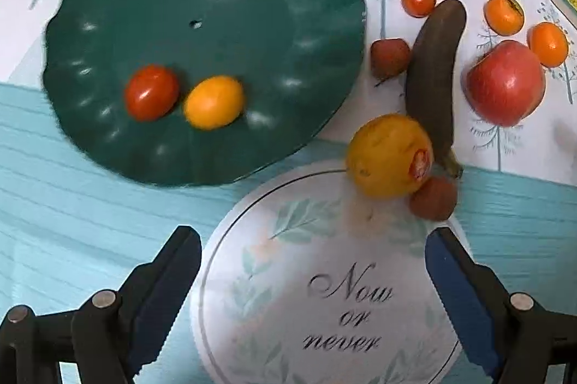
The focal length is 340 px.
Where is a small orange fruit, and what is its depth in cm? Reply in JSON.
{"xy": [213, 102], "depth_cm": 18.8}
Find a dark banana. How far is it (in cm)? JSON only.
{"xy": [433, 68], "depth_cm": 21.9}
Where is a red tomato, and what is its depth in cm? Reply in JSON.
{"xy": [151, 91], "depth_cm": 18.5}
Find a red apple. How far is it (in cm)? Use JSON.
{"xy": [506, 83], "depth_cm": 20.0}
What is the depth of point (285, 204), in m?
0.213
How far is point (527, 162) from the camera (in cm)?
24.7
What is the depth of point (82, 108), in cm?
18.9
